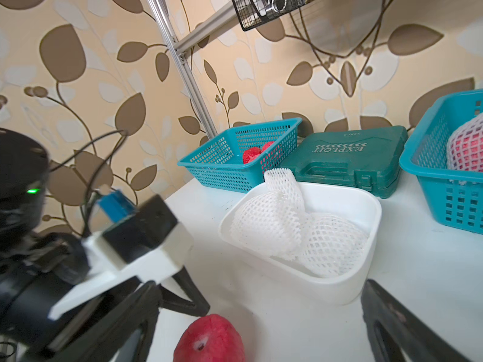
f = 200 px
> Is the red apple near 210,341 further left than the gripper is?
yes
> find the forward offset of the red apple near 210,341 from the fingertips along the approach axis
In millimetres, please.
59mm
> Robot, how far up or down in your own frame do you need to shift to line up with the red apple near 210,341 in millimetres?
157mm down
